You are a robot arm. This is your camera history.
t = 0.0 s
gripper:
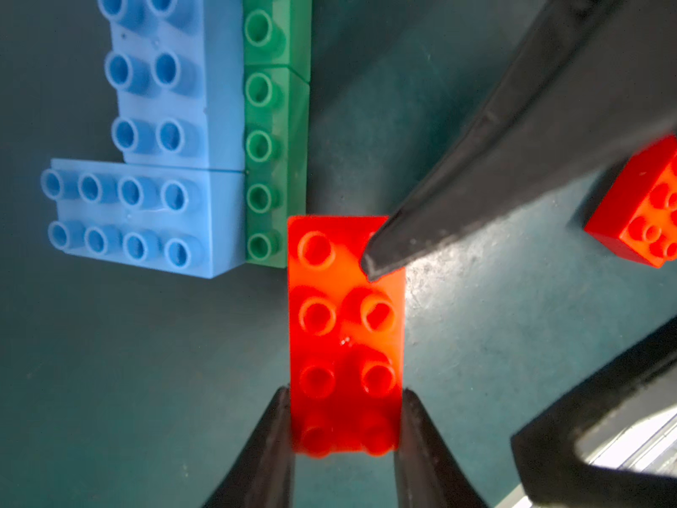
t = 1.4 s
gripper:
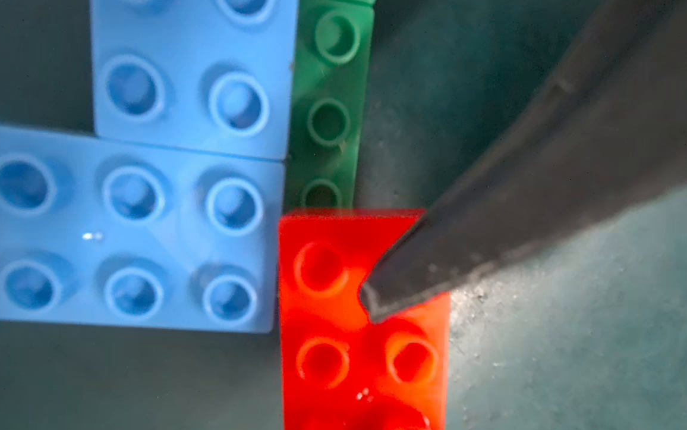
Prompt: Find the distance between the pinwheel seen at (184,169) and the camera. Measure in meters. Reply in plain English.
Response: 0.08 m.

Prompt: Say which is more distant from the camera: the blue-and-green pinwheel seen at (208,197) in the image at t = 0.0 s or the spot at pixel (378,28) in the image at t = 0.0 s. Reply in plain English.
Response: Probably the spot at pixel (378,28) in the image at t = 0.0 s.

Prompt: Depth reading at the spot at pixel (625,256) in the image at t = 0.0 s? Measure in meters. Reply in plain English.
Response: About 0.15 m from the camera.

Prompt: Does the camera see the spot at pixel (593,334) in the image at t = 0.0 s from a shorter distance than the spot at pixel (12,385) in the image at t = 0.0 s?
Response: no

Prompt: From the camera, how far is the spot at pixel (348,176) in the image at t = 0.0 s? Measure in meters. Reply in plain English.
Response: Approximately 0.13 m.

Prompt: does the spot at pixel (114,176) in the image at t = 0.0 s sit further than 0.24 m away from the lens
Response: no

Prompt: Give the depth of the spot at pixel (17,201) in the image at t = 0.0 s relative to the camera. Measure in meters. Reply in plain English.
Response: It's about 0.12 m away.

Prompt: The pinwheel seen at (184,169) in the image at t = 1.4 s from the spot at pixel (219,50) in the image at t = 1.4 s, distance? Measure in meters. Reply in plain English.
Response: Somewhere around 0.02 m.

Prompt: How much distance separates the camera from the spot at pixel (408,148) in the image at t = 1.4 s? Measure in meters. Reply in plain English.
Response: Roughly 0.11 m from the viewpoint.

